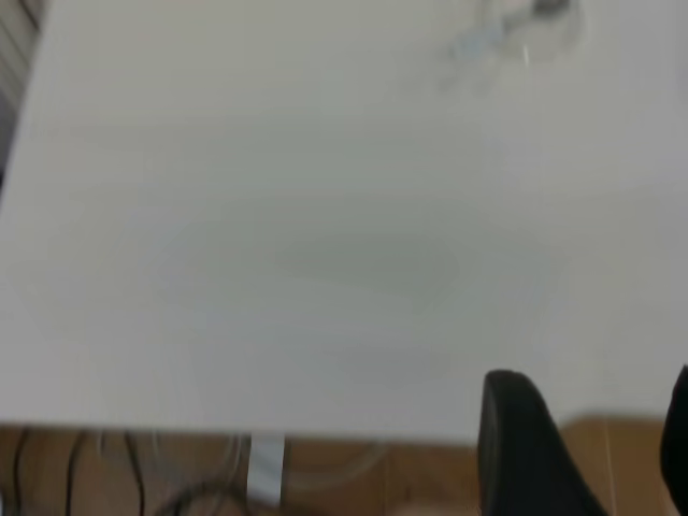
What is the distance between the camera and the point at (188, 187)? Roughly 20.6 inches from the viewpoint.
Compare the depth of the point at (132, 493) and the point at (140, 159). Which is farther? The point at (132, 493) is further.
Please tell me the depth of the point at (99, 397) as seen from the camera. It's 18.4 inches away.
Find the depth of the point at (180, 196). 20.5 inches from the camera.
Estimate depth: the point at (363, 343). That's 18.8 inches.
What's the camera's distance to the point at (393, 142)? Approximately 20.9 inches.
Could you tell me how far apart the point at (188, 187) and the point at (393, 142) really are? It's about 6.6 inches.
